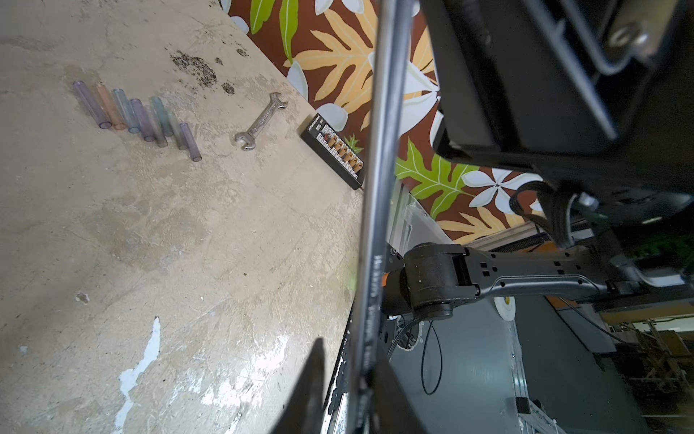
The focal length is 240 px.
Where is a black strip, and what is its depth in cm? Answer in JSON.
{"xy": [335, 150], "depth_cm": 45.6}
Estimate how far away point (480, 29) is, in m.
0.063
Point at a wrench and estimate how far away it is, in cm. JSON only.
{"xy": [261, 122], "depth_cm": 38.3}
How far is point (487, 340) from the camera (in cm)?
59.5
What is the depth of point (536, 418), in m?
0.562
